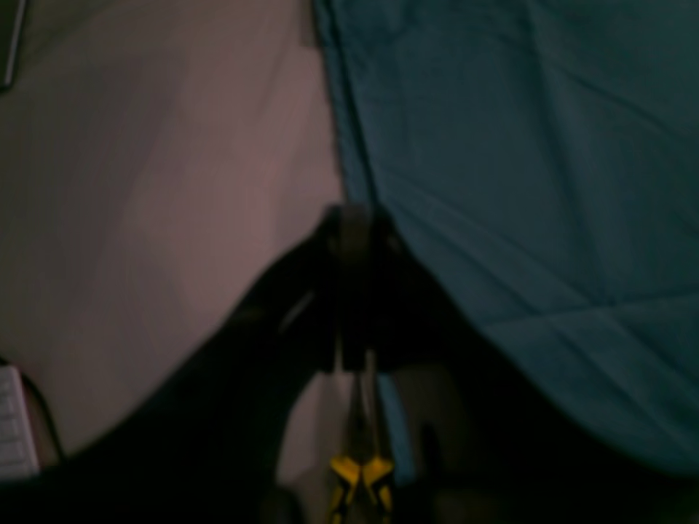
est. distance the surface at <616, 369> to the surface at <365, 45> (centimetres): 32.1
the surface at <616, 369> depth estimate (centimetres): 27.8
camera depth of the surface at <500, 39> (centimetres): 31.9
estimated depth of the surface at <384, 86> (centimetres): 32.9
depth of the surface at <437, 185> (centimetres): 31.3
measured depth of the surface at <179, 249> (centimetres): 33.7
